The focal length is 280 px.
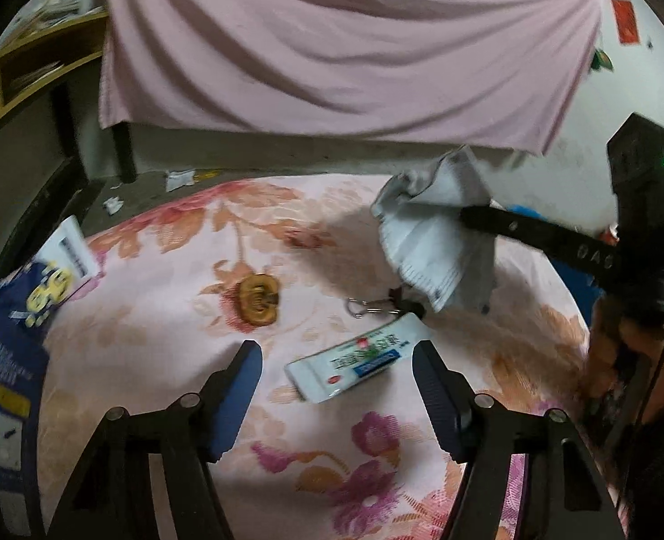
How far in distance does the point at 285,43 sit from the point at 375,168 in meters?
0.649

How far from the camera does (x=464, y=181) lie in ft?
0.473

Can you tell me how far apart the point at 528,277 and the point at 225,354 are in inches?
9.62

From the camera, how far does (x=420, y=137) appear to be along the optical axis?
0.907 metres

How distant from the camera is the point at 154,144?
32.13 inches

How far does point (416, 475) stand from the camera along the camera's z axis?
0.087 meters

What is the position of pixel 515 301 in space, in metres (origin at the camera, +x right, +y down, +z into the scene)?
(0.145, 0.024, 0.184)

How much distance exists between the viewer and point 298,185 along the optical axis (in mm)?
204

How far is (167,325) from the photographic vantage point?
0.114 m

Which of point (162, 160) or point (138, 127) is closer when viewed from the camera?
point (138, 127)

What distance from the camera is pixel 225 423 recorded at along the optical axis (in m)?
0.070

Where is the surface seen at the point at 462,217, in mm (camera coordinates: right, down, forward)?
(78, -32, 151)

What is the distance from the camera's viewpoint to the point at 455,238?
15.1 centimetres

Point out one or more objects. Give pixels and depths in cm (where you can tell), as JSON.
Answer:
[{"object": "masks", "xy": [432, 246], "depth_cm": 14.6}, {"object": "pink floral blanket", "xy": [154, 332], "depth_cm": 10.9}, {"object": "blue carton", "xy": [1, 354]}, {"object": "metal clip", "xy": [369, 307], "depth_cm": 15.2}, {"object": "white sachet", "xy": [356, 363], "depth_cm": 12.1}, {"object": "brown round snack", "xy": [257, 305], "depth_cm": 13.4}]

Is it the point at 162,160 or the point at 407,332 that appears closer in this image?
the point at 407,332

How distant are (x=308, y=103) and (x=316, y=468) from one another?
89.1 cm

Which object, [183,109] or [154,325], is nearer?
[154,325]

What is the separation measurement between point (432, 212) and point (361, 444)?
0.404 ft
